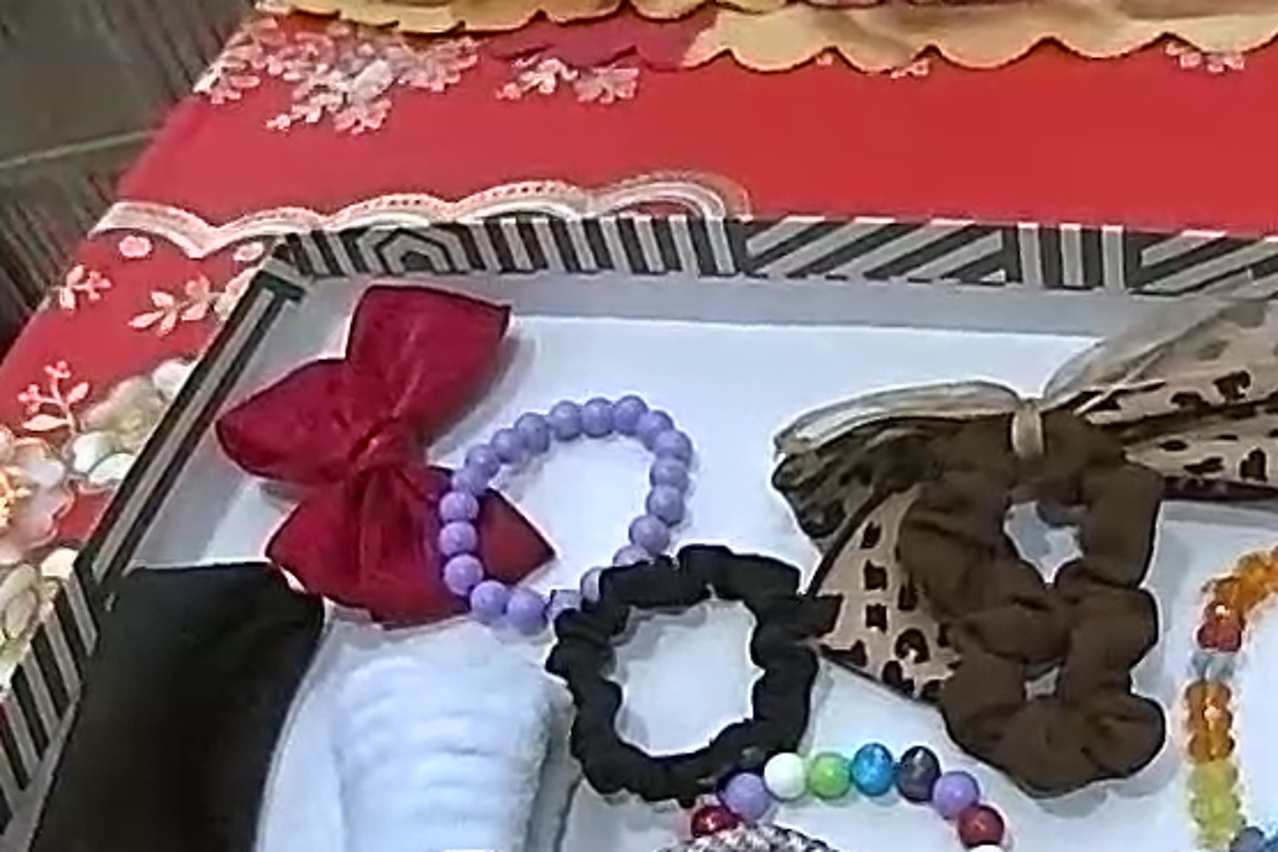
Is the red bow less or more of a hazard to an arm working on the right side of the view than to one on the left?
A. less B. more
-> A
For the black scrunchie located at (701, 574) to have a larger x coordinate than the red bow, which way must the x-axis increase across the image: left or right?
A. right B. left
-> A
